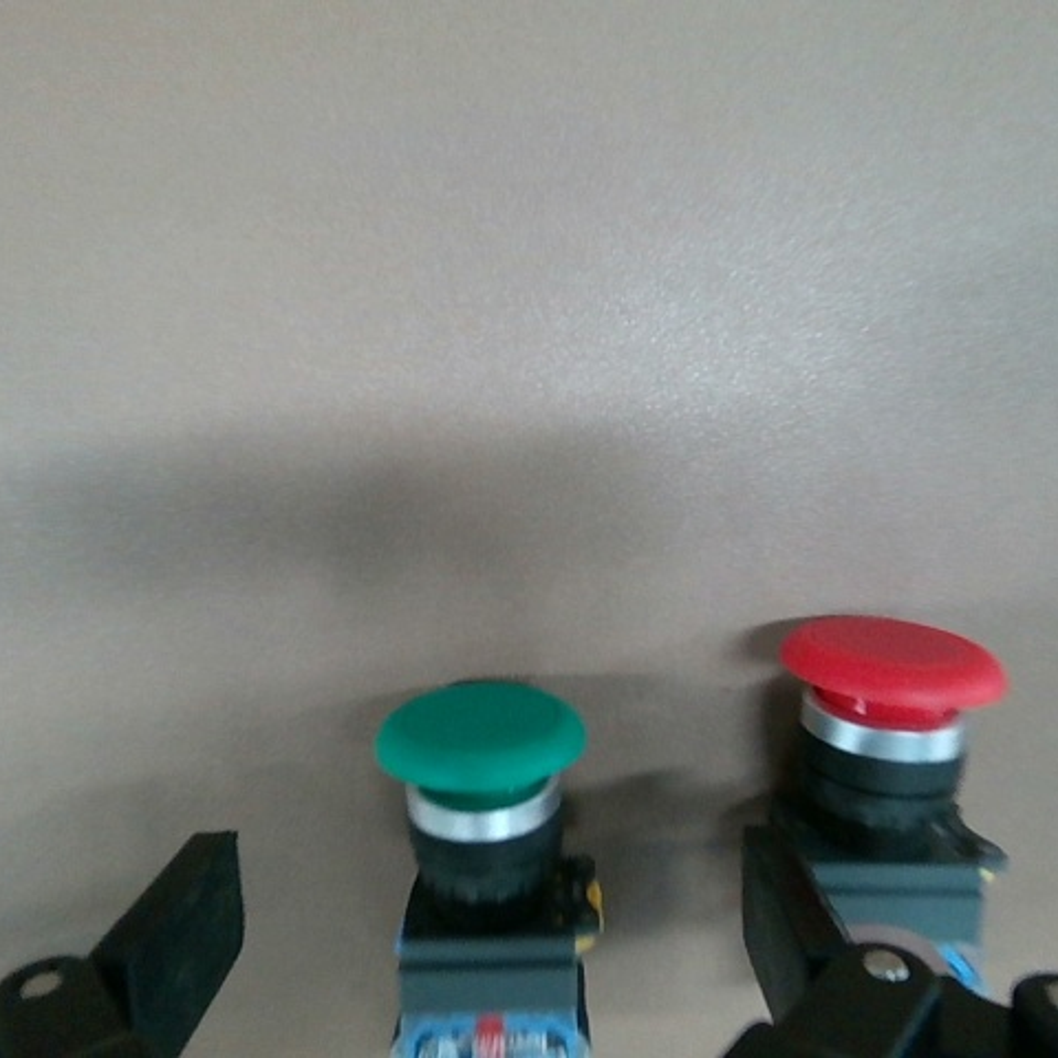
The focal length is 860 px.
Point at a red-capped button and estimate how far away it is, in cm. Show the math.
Location: (893, 673)
Opposite edges: (781, 659), (1007, 687)
Span in the image = √((1007 − 781)² + (687 − 659)²) = 228 px
True span ≈ 3.8 cm
Depth = focal length × true span ÷ span in the image = 860 × 3.8 ÷ 228 = 14.3 cm
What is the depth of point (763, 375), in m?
0.17
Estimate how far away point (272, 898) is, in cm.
18.2
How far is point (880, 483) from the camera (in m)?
0.17
